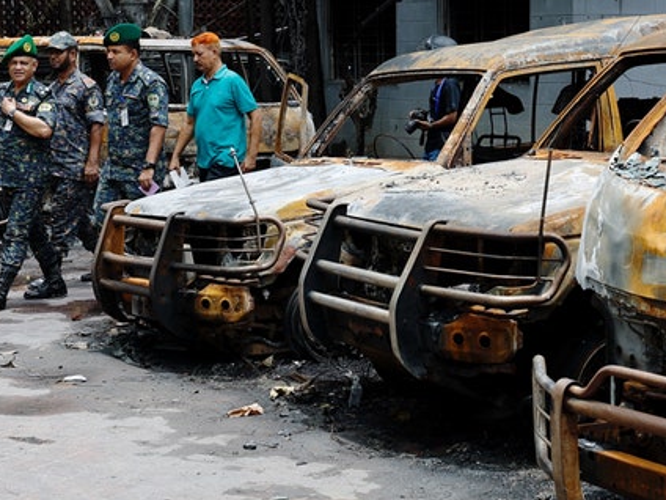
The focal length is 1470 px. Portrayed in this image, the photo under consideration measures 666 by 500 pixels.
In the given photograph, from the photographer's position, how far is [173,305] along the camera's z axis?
26.2ft

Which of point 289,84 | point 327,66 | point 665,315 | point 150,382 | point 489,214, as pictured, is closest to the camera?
point 665,315

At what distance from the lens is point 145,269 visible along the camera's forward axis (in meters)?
8.33

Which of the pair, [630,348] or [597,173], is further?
[597,173]

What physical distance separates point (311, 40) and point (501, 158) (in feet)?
32.3

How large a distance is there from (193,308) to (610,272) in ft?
11.5

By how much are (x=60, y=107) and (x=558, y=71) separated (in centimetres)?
367

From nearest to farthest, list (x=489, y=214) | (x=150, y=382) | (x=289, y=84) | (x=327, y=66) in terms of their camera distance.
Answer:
(x=489, y=214) < (x=150, y=382) < (x=289, y=84) < (x=327, y=66)

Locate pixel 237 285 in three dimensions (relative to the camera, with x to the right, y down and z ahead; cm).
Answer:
(-50, 19, 783)

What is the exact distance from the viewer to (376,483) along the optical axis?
6.10 m

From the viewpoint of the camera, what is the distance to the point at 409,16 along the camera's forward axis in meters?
18.9

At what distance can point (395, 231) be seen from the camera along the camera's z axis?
6.45 meters

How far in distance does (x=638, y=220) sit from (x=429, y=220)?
5.42ft

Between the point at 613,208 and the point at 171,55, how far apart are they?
31.0 ft

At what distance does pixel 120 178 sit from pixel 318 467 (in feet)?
13.6

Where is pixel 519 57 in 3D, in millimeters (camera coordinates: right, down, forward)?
(1027, -1064, 8067)

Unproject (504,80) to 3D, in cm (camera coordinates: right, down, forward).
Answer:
(94, -93, 802)

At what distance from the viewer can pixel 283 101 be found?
9.73 m

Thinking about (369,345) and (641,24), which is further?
(641,24)

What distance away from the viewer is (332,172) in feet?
27.8

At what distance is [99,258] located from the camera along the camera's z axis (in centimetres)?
861

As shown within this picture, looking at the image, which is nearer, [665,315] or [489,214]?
[665,315]

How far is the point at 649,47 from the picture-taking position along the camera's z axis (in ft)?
25.2
